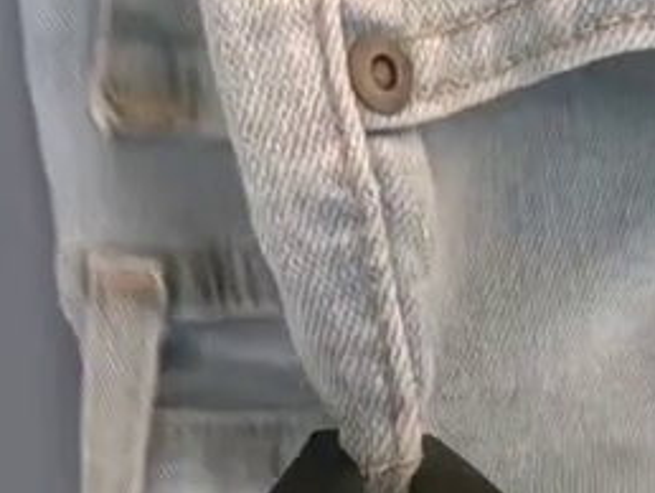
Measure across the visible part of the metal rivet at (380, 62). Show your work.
True span ≈ 1.1 cm
Edge pixels: (380, 34), (380, 113)
Span in the image = 113 - 34 = 79 px
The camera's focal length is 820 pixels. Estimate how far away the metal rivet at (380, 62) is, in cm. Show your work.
Distance = focal length * true span / span in the image = 820 * 1.1 / 79 = 11.4 cm
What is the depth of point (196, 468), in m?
0.15
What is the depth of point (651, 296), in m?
0.15
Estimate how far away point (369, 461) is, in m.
0.09
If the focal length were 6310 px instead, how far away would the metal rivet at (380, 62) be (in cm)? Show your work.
Distance = focal length * true span / span in the image = 6310 * 1.1 / 79 = 87.9 cm
